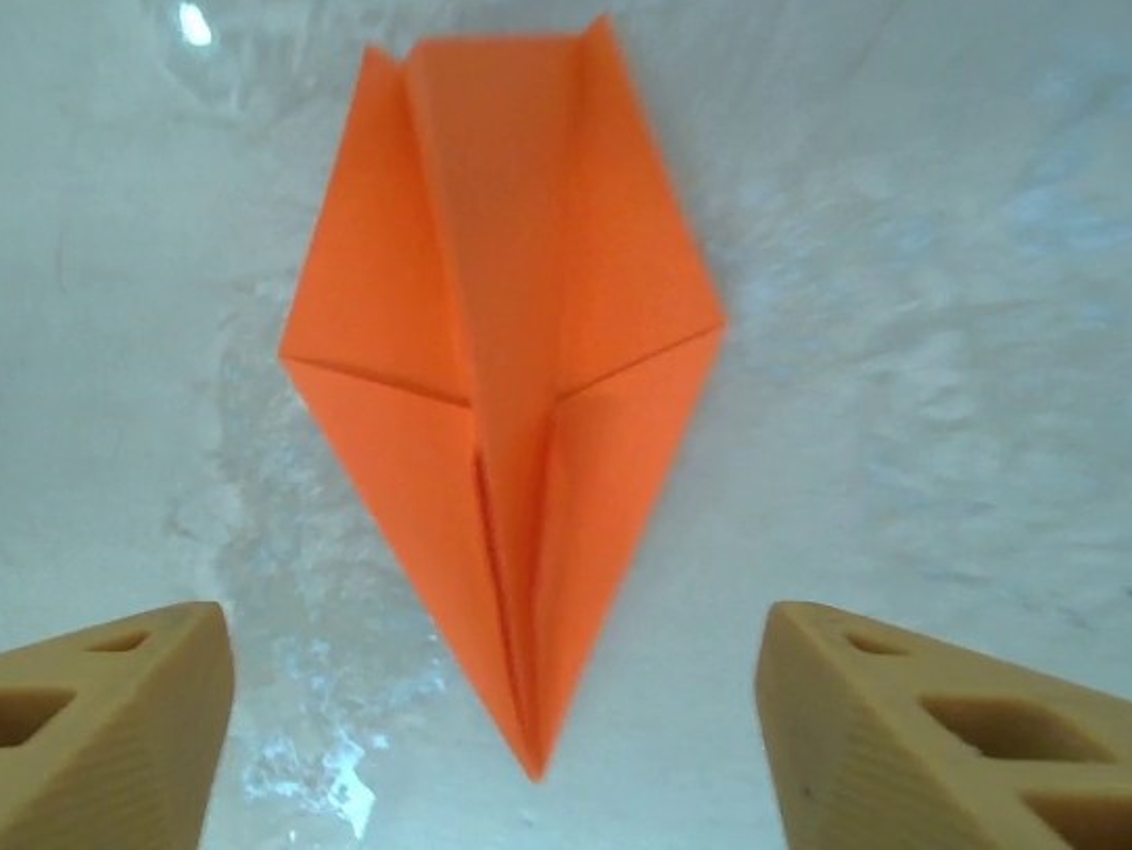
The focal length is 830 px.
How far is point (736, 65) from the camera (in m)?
0.23
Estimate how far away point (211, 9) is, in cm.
27.3
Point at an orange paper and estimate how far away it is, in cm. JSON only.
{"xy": [506, 322], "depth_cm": 21.9}
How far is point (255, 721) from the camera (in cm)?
25.0
